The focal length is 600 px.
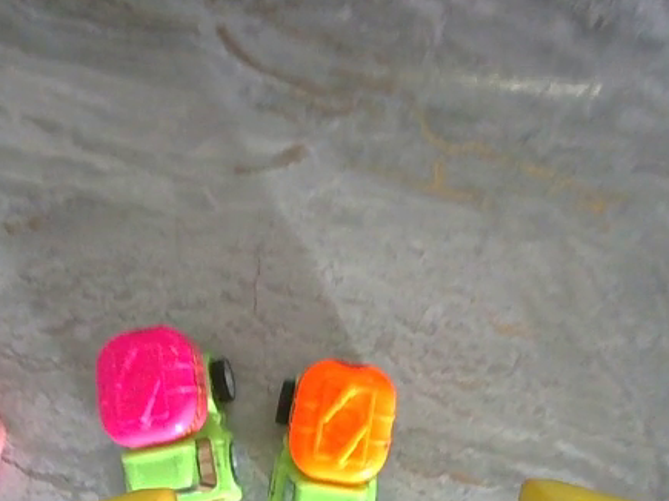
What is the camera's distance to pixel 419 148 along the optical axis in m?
0.194

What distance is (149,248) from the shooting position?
188 millimetres

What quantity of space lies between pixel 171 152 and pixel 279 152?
3.4cm

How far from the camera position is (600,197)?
191 mm

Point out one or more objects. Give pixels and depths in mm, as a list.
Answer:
- orange-topped car (339, 441): 141 mm
- pink-topped car (165, 411): 144 mm

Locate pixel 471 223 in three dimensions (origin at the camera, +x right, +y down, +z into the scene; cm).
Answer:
(4.3, -0.8, 18.9)

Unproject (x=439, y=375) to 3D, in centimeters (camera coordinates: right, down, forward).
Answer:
(3.2, 3.8, 18.0)

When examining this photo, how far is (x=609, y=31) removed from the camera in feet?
0.664

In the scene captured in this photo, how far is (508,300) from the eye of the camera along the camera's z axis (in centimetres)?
18.4

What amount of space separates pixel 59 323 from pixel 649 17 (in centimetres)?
21.6

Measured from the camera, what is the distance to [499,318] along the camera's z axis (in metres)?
0.183

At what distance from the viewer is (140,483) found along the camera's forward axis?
5.74 inches

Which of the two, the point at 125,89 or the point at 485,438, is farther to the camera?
the point at 125,89

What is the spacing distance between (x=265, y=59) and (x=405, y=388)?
0.378 feet

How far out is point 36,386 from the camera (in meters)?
0.180

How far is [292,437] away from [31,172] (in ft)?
0.400

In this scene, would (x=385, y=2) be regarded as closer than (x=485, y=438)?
No
